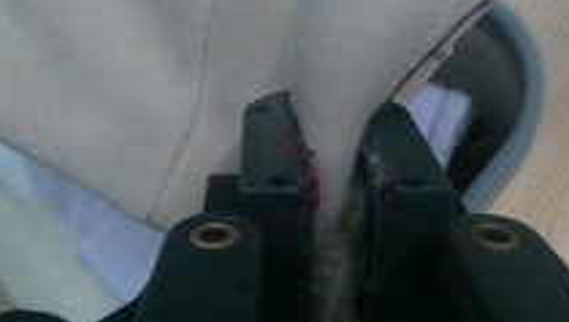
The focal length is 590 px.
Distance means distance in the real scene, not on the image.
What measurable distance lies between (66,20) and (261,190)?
0.063 meters

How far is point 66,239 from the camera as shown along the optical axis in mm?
266

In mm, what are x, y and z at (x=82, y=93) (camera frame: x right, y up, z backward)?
(-40, 13, -114)

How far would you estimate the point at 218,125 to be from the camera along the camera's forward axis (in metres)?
0.108

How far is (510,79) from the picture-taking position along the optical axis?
166mm

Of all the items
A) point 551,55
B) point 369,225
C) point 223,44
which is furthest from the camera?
point 551,55

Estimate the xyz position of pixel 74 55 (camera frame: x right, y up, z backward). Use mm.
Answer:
(-41, 21, -114)

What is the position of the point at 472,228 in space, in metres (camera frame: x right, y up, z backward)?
(0.023, -0.008, -0.074)

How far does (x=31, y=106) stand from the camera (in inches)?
4.59

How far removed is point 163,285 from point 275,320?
0.022m

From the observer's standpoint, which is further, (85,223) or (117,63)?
(85,223)

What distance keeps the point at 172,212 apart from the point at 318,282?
31 millimetres

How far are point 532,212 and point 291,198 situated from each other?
0.176 m

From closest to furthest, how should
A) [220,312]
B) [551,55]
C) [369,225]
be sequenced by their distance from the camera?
[220,312]
[369,225]
[551,55]

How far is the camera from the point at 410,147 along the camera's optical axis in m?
0.086

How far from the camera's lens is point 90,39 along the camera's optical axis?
0.113m

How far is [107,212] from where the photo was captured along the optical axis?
0.875ft

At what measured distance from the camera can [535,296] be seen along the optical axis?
0.062 meters

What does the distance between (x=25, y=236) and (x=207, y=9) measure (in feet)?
0.676

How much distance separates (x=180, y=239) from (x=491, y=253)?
0.036 m

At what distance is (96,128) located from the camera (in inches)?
4.47

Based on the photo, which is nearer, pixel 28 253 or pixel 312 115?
pixel 312 115
